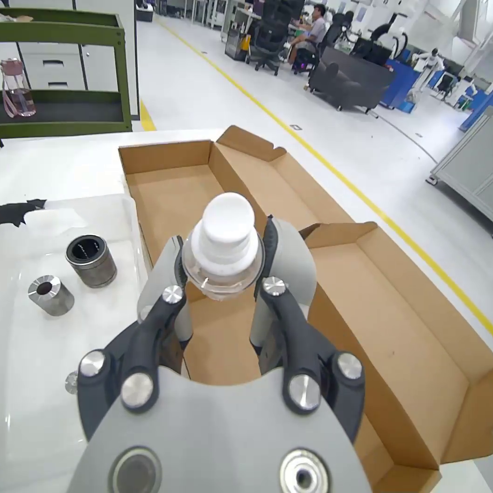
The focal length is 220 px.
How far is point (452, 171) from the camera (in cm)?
179.3
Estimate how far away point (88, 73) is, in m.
1.464
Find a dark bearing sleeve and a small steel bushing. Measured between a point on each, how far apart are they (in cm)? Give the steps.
Dark bearing sleeve: pixel (91, 260), depth ≈ 28.8 cm
Small steel bushing: pixel (52, 294), depth ≈ 27.1 cm
Offset across the image ≈ 5.9 cm
Depth offset = 28.8 − 27.1 = 1.7 cm
Straight-line distance = √(offset across the image² + depth offset²) = √(5.9² + 1.7²) = 6.1 cm
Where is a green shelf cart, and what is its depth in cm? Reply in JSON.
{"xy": [77, 36], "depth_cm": 61.7}
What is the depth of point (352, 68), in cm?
248.9
